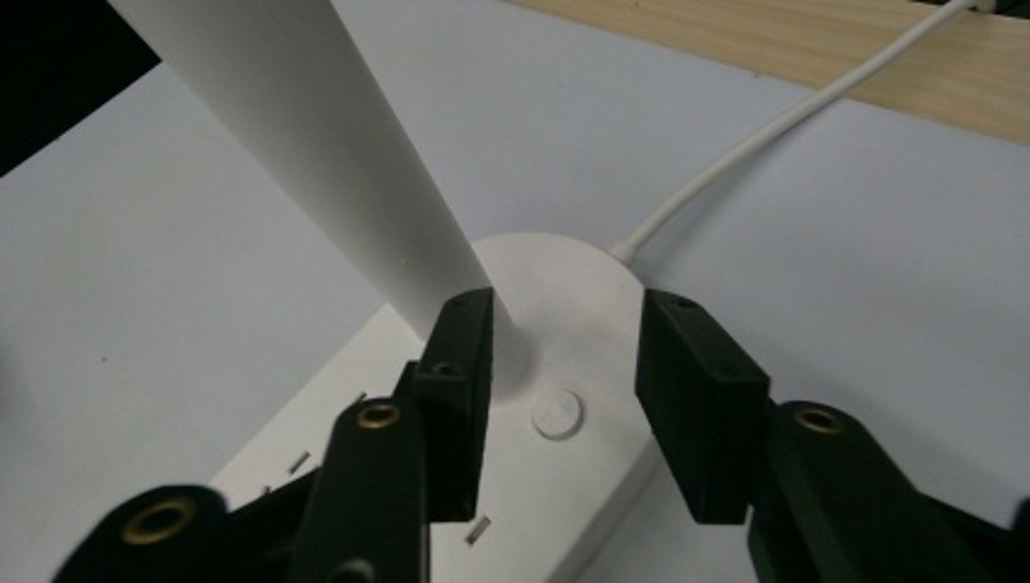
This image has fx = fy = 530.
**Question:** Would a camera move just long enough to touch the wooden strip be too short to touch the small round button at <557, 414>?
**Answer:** No.

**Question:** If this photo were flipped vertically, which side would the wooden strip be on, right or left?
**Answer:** Right.

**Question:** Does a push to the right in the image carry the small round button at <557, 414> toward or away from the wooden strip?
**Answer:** Toward.

